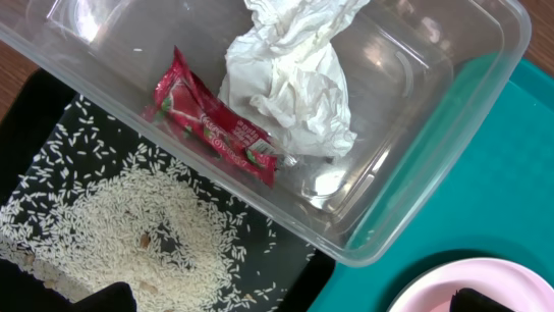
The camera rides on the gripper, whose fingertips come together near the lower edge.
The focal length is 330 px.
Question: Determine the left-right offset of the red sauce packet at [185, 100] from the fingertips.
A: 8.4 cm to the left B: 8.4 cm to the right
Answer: A: 8.4 cm to the left

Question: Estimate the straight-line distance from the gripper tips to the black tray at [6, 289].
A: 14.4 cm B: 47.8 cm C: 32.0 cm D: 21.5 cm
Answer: C: 32.0 cm

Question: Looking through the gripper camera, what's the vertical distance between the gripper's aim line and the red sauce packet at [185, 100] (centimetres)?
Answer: 1.8 cm up

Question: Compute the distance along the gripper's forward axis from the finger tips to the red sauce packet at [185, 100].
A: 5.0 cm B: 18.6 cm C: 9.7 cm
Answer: B: 18.6 cm

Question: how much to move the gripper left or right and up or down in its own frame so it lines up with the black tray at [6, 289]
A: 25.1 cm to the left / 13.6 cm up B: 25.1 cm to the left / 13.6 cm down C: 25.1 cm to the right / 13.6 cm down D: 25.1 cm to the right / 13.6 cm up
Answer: B: 25.1 cm to the left / 13.6 cm down

